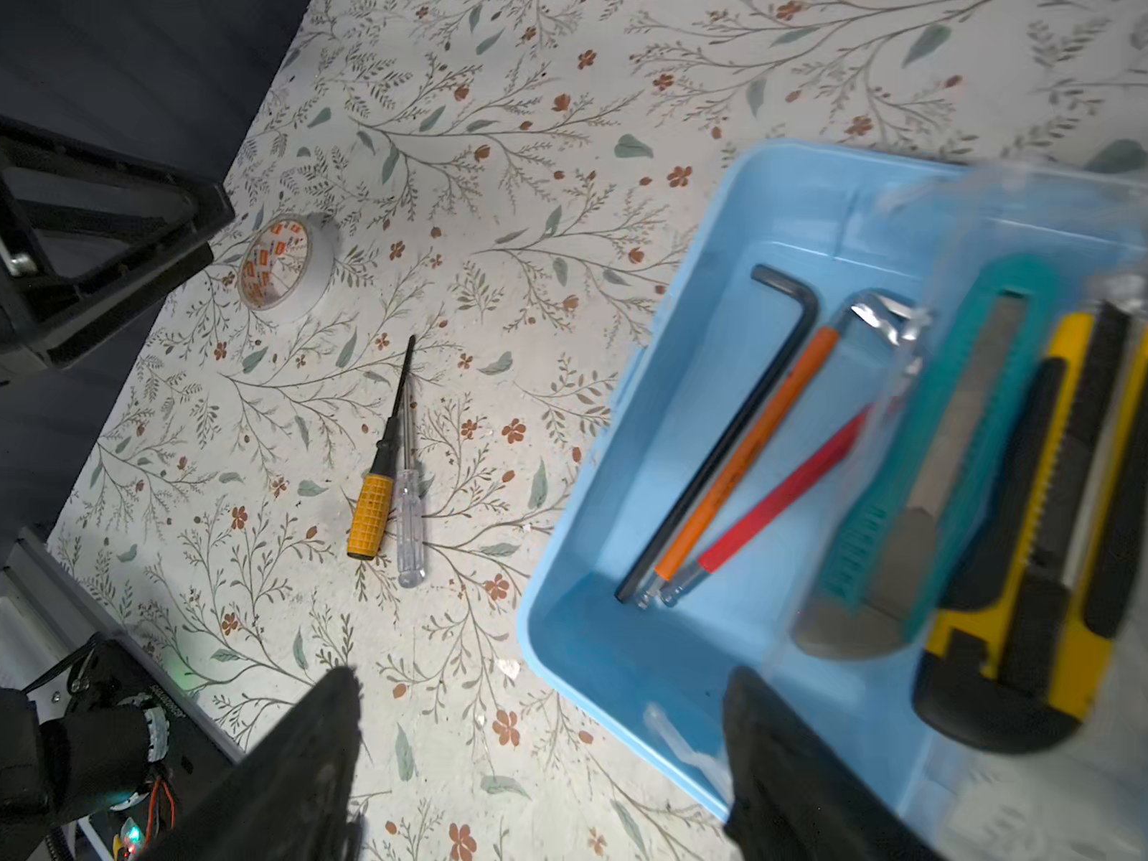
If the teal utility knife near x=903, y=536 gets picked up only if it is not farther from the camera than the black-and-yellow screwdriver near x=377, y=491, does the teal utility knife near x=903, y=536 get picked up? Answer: Yes.
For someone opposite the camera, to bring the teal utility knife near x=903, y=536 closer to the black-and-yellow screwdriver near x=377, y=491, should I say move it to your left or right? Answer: Right.
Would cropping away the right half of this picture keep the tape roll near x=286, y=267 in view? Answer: Yes.
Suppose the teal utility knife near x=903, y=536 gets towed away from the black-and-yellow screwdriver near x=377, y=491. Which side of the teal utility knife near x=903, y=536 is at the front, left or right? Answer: Right.
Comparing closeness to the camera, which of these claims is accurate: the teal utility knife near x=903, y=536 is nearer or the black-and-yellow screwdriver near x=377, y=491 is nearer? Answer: The teal utility knife is nearer.
